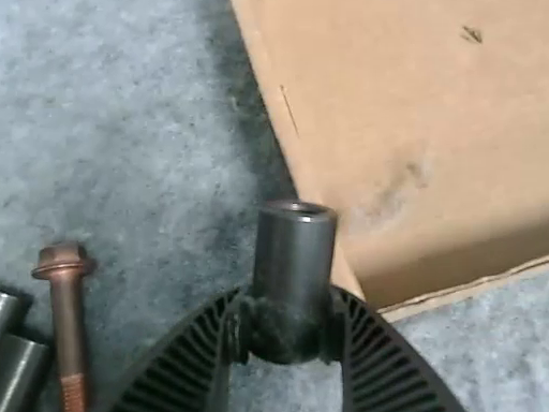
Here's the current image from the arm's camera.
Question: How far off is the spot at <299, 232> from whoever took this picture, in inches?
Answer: 4.3 inches.

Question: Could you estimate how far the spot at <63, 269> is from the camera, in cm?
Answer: 17.2 centimeters.

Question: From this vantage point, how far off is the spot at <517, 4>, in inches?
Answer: 7.2 inches.

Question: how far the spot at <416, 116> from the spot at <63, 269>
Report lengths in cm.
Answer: 13.6 centimeters.

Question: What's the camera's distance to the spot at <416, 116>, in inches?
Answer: 6.9 inches.

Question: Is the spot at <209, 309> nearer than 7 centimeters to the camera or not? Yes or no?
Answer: No.

